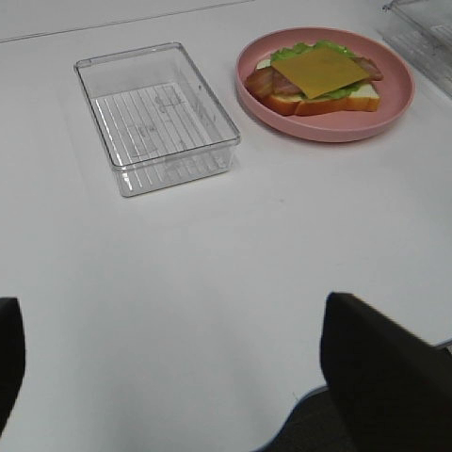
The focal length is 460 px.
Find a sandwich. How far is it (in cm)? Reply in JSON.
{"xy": [318, 79], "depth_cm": 54.7}
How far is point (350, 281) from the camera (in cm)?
41.1
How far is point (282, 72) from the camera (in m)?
0.56
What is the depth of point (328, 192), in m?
0.48
